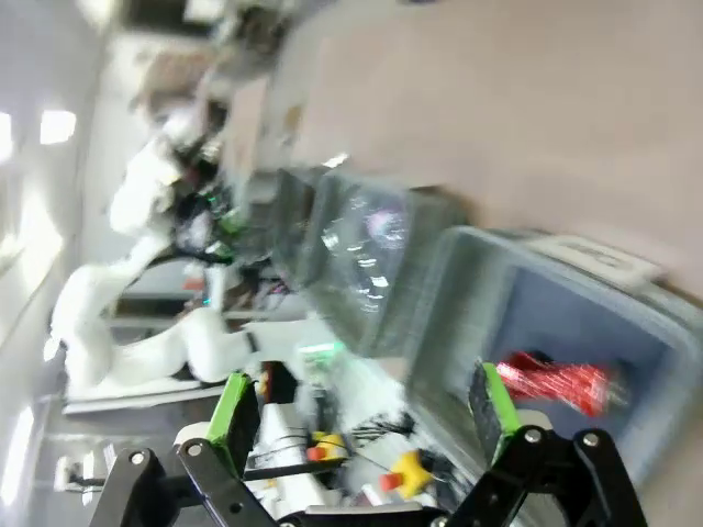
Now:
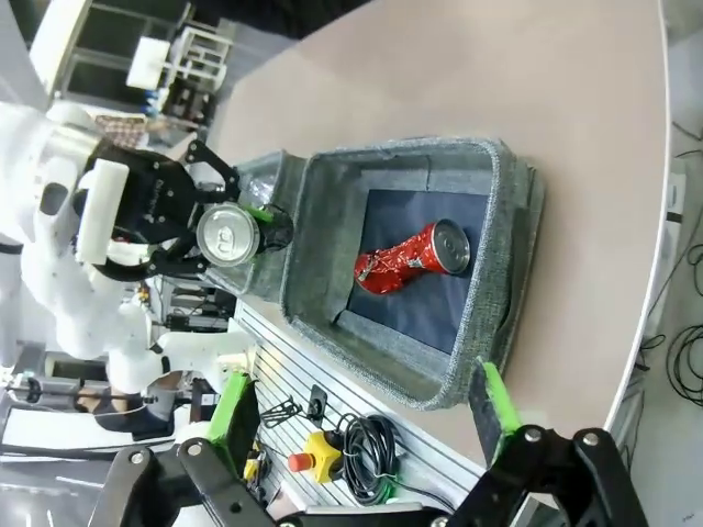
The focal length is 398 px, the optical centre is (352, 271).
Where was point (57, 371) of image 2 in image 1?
[122, 308]
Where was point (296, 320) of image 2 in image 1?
[417, 400]
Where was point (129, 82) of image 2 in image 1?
[186, 19]
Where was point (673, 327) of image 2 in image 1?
out of view
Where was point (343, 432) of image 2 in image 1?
[432, 454]
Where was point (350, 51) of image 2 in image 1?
[478, 51]
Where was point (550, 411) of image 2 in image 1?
out of view
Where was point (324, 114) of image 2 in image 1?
[443, 127]
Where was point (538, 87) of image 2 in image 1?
out of view
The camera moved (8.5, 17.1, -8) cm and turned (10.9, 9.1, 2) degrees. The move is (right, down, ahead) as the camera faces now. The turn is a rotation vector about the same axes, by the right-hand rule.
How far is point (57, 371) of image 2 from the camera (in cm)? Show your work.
Match in image 1: (122, 308)
Lens distortion: too large to triangulate
Depth: about 469.7 cm
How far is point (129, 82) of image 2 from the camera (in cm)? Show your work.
Match in image 1: (186, 19)
Lens distortion: too large to triangulate
Depth: about 451.4 cm
